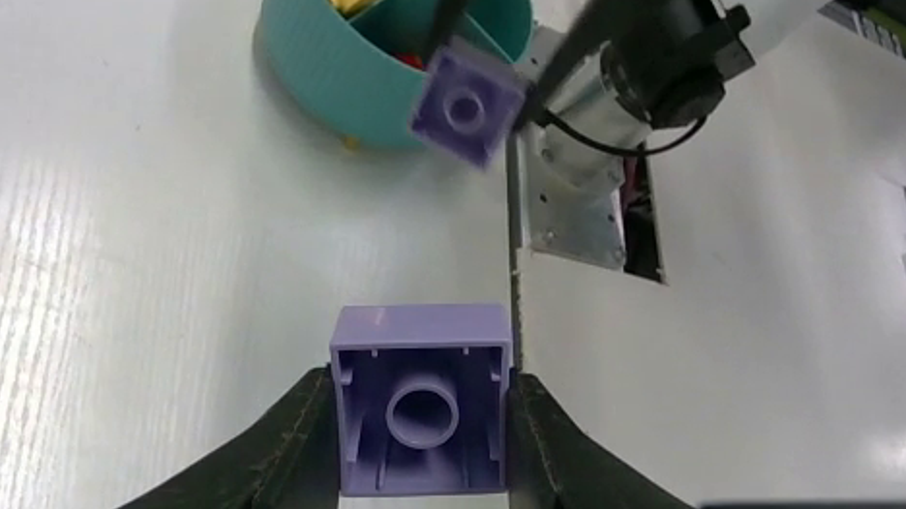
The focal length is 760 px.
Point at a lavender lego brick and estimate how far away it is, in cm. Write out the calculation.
Position in the image: (421, 372)
Endpoints: (421, 306), (421, 494)
Apparent size = 494 - 306 = 188 px
Real size ≈ 3.5 cm
Depth = focal length · real size / apparent size = 760 · 3.5 / 188 = 14.1 cm
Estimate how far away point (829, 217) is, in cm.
71.6
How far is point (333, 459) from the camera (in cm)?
13.3
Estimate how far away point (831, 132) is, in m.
0.777
